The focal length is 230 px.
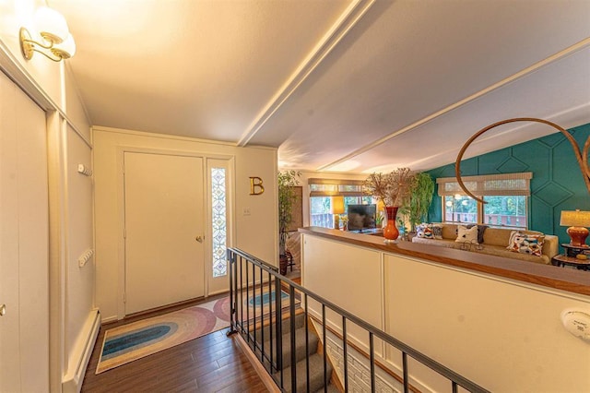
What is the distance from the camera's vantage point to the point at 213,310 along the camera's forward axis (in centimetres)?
292

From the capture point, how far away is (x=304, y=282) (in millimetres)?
2887

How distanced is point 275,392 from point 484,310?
5.03 feet

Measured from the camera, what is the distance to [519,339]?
1215 mm

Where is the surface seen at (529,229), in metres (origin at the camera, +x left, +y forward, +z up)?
(-5.47, 5.36, -0.76)

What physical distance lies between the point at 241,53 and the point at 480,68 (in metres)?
2.38

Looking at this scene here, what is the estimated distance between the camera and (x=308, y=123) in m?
3.17

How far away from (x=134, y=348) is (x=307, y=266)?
75.4 inches

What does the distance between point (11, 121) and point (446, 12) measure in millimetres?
2666

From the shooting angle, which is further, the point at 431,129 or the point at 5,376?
the point at 431,129

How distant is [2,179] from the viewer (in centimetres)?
101

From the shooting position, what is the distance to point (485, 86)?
2.69 metres

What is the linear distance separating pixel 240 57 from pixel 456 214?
7.31 meters

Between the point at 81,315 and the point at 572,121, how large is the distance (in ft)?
26.5

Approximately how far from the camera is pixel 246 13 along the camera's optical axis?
57.6 inches

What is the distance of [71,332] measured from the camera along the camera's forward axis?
177 cm

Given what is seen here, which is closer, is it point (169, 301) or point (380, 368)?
point (380, 368)

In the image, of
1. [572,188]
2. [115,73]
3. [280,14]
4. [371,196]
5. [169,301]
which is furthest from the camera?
[371,196]

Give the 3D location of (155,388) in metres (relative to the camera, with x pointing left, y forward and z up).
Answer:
(1.07, 1.77, -1.48)

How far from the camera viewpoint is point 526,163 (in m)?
5.40

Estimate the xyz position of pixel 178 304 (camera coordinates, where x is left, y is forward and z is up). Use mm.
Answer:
(1554, 3061, -1443)

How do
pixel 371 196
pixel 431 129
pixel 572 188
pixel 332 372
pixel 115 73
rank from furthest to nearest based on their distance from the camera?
pixel 371 196, pixel 572 188, pixel 431 129, pixel 332 372, pixel 115 73

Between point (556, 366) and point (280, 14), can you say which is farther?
point (280, 14)
